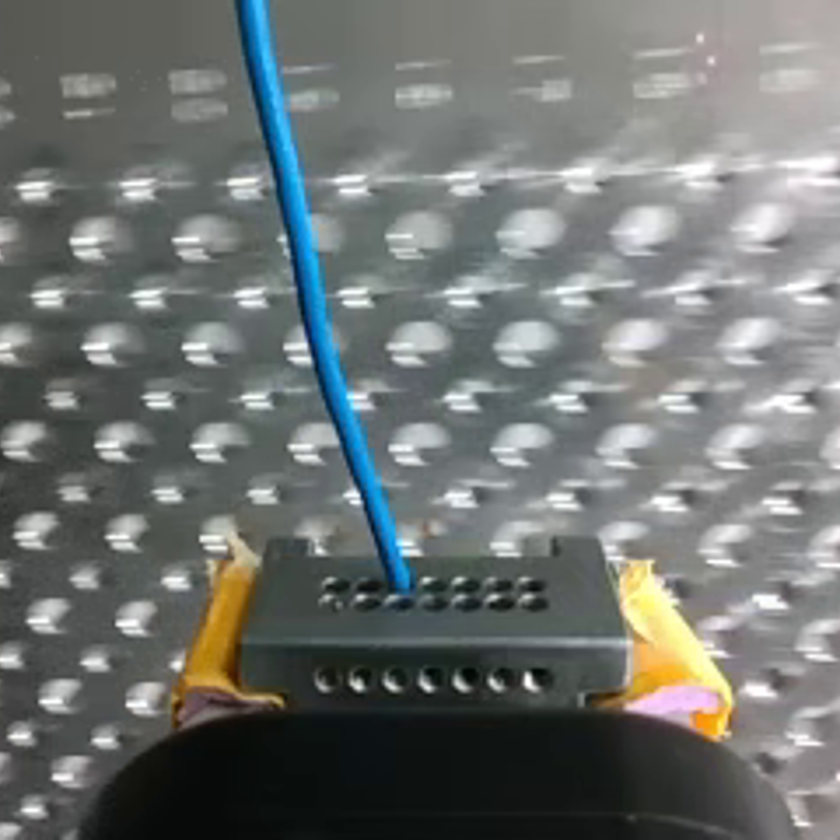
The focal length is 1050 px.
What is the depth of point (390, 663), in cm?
11.1
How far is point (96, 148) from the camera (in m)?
0.19
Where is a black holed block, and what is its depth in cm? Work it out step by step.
Pixel: (432, 614)
Edge pixels: (243, 623), (624, 623)
Size in the image = 624 - 243 = 381 px
Actual size ≈ 4.1 cm
Distance = focal length × actual size / size in the image = 1050 × 4.1 / 381 = 11.3 cm
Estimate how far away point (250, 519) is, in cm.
21.4
